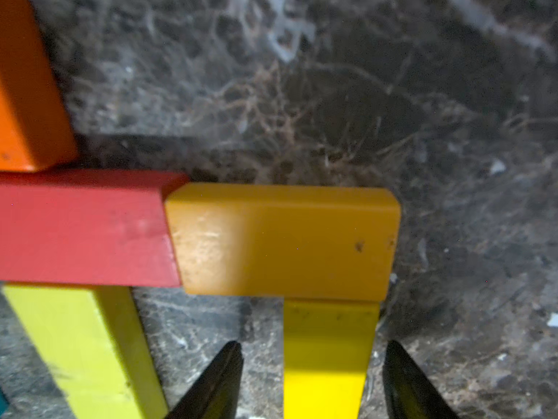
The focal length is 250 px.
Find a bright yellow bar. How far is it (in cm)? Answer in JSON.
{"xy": [327, 362], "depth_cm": 8.3}
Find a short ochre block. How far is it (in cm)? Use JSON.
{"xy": [285, 241], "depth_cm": 6.8}
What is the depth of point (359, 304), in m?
0.075
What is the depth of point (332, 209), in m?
0.063
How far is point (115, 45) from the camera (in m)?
0.062
